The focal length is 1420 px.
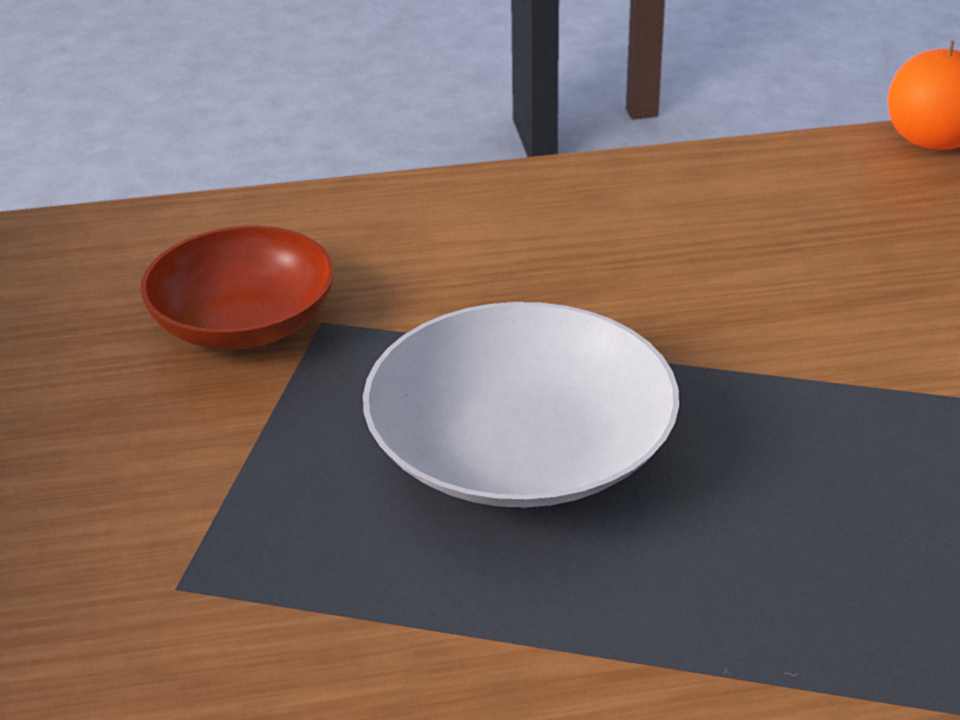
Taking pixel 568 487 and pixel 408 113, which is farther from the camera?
pixel 408 113

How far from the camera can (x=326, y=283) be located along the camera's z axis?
0.822 meters

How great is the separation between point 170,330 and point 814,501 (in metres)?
0.364

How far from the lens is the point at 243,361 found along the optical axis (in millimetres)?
816

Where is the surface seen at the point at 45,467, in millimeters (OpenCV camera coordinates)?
(-228, 57, 746)

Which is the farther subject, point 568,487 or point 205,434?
point 205,434

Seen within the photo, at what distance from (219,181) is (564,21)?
102.0 centimetres

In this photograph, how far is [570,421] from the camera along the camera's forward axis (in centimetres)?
75.9

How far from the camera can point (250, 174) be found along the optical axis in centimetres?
282.5

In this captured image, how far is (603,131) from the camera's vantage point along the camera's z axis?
293.1cm

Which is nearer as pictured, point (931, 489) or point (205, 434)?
point (931, 489)

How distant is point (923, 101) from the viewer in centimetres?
95.4

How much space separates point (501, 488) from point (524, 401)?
0.071 m

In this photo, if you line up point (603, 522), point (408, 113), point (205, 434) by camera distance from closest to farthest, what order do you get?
point (603, 522), point (205, 434), point (408, 113)

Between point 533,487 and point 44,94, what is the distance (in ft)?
8.824

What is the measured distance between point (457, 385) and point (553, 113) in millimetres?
2025

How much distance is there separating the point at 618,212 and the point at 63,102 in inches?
95.60

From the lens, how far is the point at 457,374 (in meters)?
0.783

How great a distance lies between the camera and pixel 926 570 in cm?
67.0

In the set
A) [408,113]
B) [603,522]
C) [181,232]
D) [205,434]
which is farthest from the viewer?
[408,113]

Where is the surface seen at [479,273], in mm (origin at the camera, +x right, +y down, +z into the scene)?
(0, -54, 883)

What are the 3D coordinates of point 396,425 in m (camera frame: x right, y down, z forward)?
(-0.044, 0.034, 0.740)

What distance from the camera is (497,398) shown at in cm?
77.6
